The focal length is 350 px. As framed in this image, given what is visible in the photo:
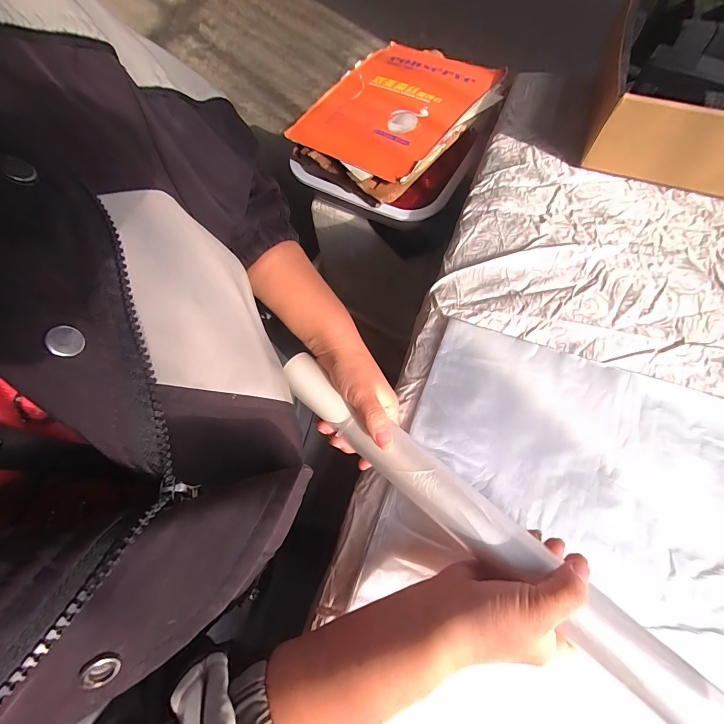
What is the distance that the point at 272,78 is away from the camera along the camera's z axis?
1.562 m

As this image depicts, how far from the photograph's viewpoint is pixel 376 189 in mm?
536

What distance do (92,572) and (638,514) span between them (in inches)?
15.50

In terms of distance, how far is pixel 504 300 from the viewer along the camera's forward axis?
0.396 m

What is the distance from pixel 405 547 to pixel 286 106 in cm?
168.2

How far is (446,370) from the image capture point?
36.8cm

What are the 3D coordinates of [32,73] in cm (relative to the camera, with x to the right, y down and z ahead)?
(-13.5, -11.8, 14.3)

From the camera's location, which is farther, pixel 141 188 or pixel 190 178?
pixel 190 178

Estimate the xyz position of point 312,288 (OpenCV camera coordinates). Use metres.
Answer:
(-0.046, -0.069, 0.324)

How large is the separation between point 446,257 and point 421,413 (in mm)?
211

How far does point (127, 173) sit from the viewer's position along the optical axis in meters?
0.170

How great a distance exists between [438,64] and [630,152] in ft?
1.209

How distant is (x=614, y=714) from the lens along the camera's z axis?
0.275 m

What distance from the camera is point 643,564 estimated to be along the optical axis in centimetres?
29.6

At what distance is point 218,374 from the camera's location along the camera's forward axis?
213mm

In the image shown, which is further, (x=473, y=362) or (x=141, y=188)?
(x=473, y=362)

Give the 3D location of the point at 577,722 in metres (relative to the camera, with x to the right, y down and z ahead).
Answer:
(0.171, 0.287, 0.277)

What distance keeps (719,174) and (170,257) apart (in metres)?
0.604

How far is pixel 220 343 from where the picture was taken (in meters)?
0.216

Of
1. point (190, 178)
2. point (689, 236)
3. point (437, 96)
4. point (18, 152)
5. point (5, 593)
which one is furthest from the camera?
point (437, 96)

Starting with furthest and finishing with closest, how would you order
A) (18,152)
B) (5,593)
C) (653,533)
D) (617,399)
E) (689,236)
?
(689,236), (617,399), (653,533), (18,152), (5,593)

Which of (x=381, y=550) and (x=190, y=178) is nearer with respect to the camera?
(x=190, y=178)

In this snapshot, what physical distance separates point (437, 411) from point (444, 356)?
0.198ft
